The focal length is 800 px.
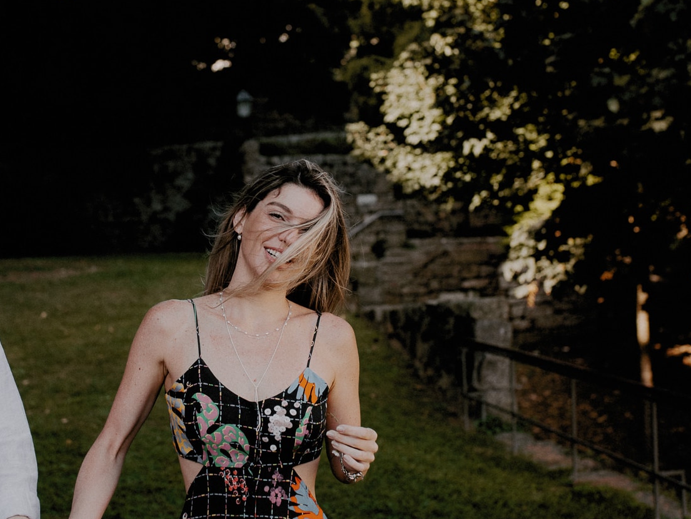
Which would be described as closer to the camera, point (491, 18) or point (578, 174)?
point (578, 174)

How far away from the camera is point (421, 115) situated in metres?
13.6

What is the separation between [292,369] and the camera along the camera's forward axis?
2432 mm

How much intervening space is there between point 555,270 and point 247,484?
381 inches

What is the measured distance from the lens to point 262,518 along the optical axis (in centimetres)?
227

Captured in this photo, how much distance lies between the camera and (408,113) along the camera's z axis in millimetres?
13643

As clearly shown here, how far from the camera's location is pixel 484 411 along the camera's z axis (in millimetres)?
8587

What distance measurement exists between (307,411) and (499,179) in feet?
31.6

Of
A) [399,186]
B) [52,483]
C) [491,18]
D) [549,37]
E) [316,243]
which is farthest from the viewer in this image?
[399,186]

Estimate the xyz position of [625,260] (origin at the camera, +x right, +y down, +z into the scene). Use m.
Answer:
(3.40, -0.01, 10.29)

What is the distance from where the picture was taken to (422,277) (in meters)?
13.6

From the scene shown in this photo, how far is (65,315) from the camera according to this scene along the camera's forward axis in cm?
1083

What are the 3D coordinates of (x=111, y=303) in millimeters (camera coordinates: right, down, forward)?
(-3466, 664, 11647)

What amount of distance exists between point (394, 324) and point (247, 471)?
835 centimetres

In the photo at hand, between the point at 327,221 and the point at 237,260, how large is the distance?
362 mm

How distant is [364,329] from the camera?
436 inches

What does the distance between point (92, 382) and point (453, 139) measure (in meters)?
6.15

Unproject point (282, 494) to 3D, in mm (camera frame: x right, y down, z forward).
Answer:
(-181, 669, 2315)

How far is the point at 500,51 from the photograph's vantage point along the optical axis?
8.69 m

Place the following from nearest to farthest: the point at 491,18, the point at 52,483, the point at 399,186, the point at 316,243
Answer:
the point at 316,243 < the point at 52,483 < the point at 491,18 < the point at 399,186

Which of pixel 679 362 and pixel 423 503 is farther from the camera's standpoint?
pixel 679 362

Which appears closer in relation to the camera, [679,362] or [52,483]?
[52,483]

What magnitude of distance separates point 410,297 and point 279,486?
1127 cm
